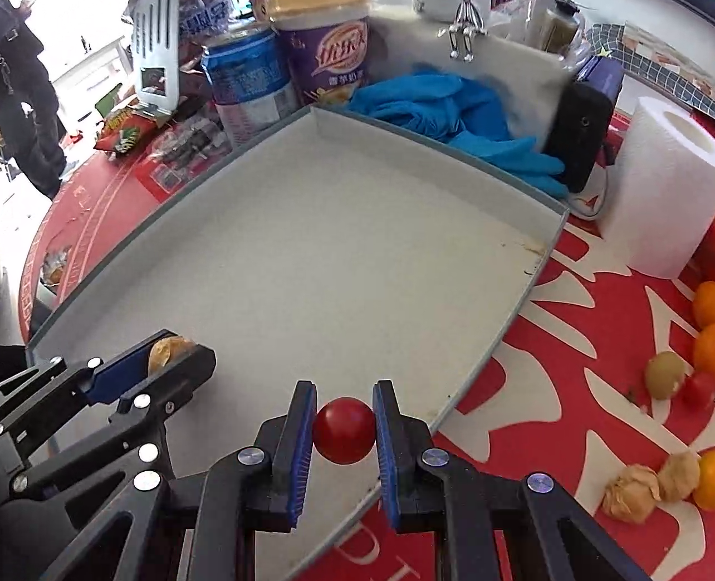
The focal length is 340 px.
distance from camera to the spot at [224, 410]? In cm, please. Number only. 15.3
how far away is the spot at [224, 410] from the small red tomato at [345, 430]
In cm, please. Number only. 8.1
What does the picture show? Black gripper jaws hold a small red tomato over a shallow whitish tray on a red patterned tablecloth, with cans, blue gloves, a paper roll and food around it.
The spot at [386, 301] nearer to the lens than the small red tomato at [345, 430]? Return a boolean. False
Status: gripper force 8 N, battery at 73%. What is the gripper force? 8 N
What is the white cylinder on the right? A roll of paper
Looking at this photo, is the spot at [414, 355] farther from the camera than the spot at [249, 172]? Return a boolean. False
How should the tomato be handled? Grip it gently so its skin doesn't split.
